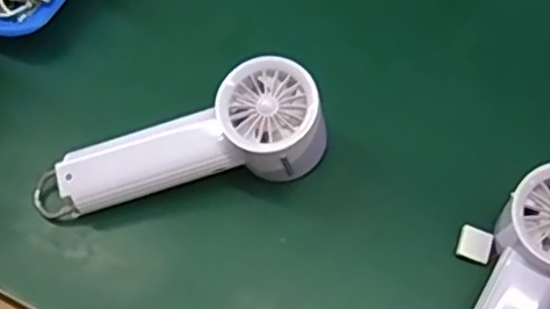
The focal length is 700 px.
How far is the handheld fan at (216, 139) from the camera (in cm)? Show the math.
Endpoints: (35, 190), (327, 136)
Real size: about 19.1 cm
Size in pixels = sqrt((327 - 35)^2 + (190 - 136)^2) = 297 px
Depth = focal length * real size / size in pixels = 700 * 19.1 / 297 = 45.0 cm
